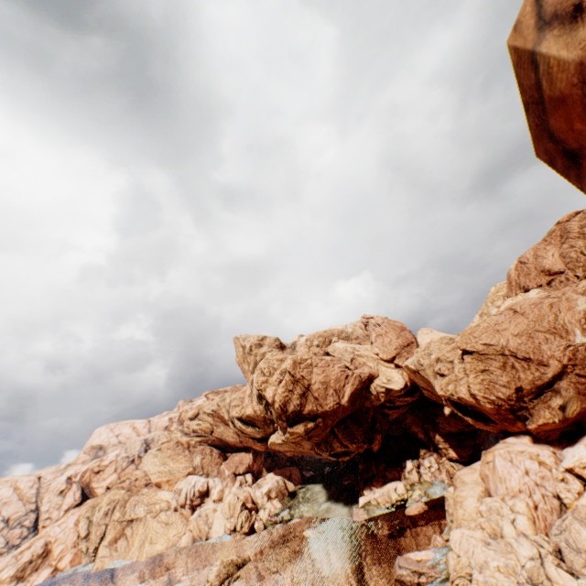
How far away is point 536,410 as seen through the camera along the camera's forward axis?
35.6 metres

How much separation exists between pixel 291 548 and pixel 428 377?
39444 millimetres

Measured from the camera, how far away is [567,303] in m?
35.7

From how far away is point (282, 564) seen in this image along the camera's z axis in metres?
47.5

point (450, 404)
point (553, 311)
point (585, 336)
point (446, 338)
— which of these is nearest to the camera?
point (585, 336)

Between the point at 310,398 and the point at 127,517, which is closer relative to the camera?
the point at 310,398

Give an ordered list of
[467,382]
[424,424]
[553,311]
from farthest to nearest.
[424,424], [467,382], [553,311]

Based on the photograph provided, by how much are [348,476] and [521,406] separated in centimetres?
5241

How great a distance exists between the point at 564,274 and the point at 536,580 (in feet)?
125

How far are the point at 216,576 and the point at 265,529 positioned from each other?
24.2 m

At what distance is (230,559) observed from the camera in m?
49.5

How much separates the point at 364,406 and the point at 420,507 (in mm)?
19707

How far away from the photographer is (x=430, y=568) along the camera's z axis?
35.1 m

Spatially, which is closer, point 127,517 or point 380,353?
point 380,353

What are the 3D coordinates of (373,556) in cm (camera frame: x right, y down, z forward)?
(1162, 3818, 4250)

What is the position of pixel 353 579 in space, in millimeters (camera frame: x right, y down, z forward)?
(7864, 36957, 37844)

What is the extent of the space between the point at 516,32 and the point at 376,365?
2734 inches

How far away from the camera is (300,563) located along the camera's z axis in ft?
151

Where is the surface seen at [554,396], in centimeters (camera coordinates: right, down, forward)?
(3056, 1215, 3425)

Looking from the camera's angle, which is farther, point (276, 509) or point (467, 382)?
point (276, 509)

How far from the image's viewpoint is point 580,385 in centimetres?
3356

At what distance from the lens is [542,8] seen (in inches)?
81.2

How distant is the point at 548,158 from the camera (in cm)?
255
